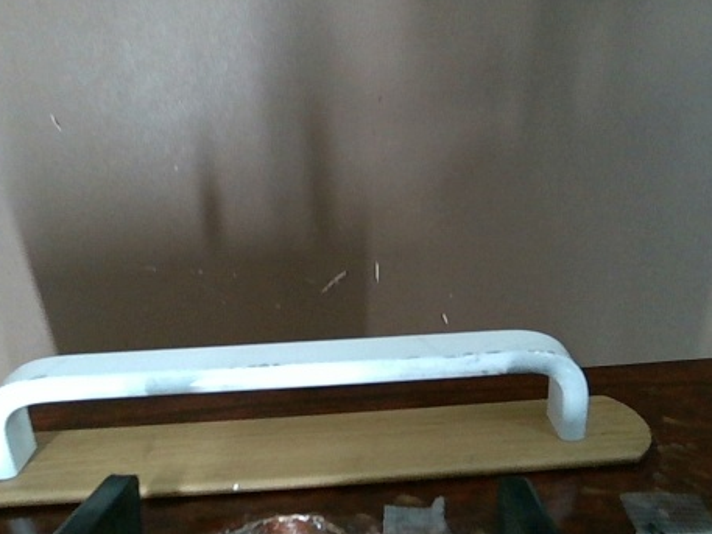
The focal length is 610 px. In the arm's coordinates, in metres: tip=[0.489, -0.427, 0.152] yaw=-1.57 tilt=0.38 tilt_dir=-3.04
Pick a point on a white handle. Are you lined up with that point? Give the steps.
White handle: at (502, 352)
Where the gripper would land: (319, 494)
Offset right in the picture ≈ 0.050 m
Offset up in the picture ≈ 0.037 m
Picture right, in the arm's axes = (cos(yaw), sin(yaw)) = (cos(-1.57), sin(-1.57)) = (0.001, -1.000)
Picture up, in the arm's axes = (-sin(yaw), cos(yaw)) = (1.000, 0.001)
Move = offset right × picture right + offset up × picture up = 0.050 × (0.001, -1.000) + 0.037 × (1.000, 0.001) = (0.037, -0.050) m
Goal = tip + move = (0.489, -0.427) + (0.037, -0.050) = (0.526, -0.477) m
Distance to move = √(0.037² + (-0.050)²) = 0.062 m
Lined up (within 0.02 m)? 0.062 ≥ 0.02, so no
